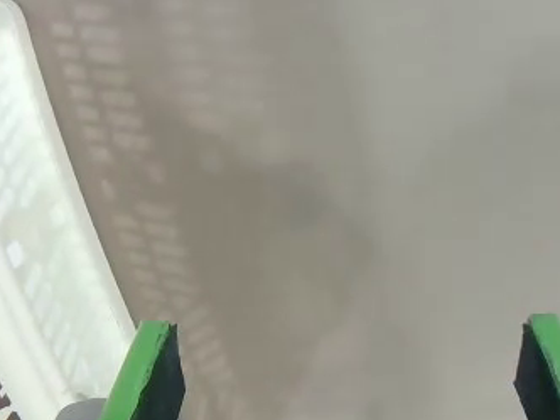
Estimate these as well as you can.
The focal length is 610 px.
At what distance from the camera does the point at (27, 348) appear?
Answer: 9.7 inches
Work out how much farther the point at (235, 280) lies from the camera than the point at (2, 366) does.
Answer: 3.8 inches
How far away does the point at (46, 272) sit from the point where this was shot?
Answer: 11.0 inches
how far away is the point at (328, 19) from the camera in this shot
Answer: 10.7 inches
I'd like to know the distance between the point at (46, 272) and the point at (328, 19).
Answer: 7.0 inches
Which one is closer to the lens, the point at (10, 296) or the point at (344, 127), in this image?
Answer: the point at (10, 296)
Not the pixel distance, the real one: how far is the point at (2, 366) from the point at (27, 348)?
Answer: 0.6 inches
